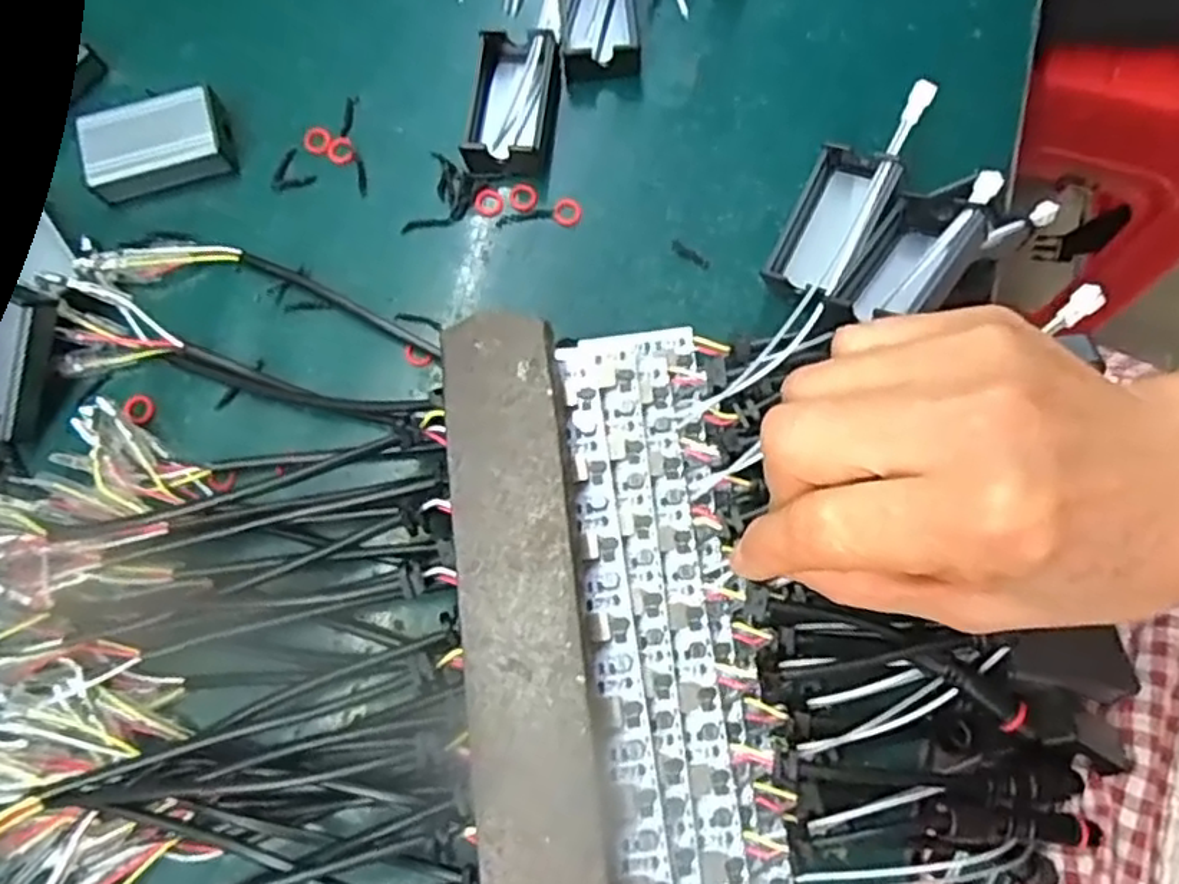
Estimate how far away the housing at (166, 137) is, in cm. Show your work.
Edge pixels: (81, 165), (228, 124)
Real size ≈ 5.7 cm
Size in the image = √((228 - 81)² + (165 - 124)²) = 153 px
Focal length ≈ 810 px
Depth = focal length · real size / size in the image = 810 · 5.7 / 153 = 30.2 cm
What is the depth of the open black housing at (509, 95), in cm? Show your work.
Edge pixels: (531, 30), (510, 178)
Real size ≈ 5.6 cm
Size in the image = √((531 - 510)² + (178 - 30)²) = 149 px
Depth = focal length · real size / size in the image = 810 · 5.6 / 149 = 30.4 cm
